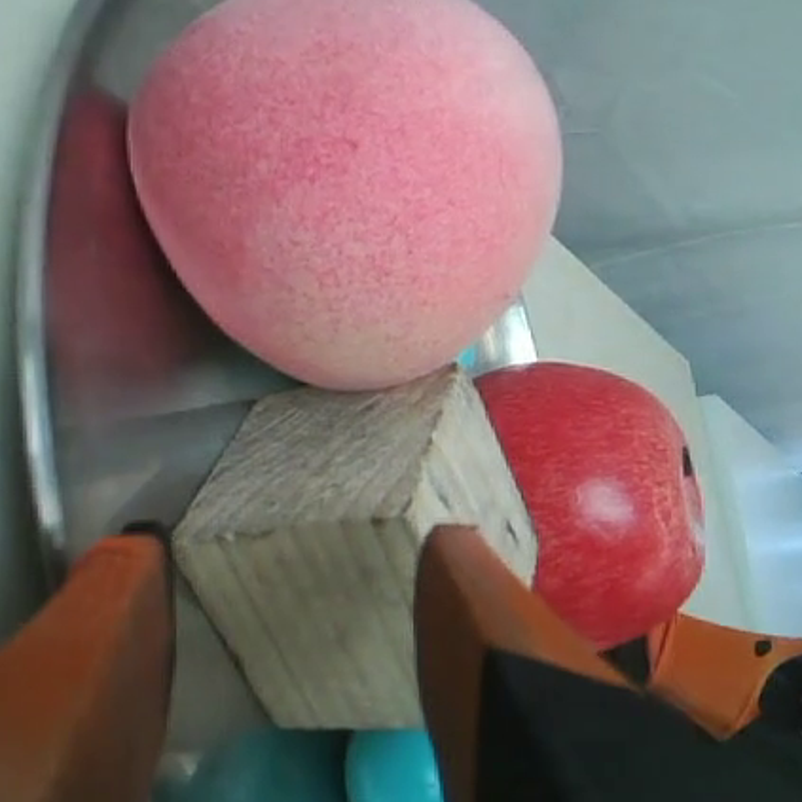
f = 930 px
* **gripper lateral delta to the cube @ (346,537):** Right: 0.7 centimeters
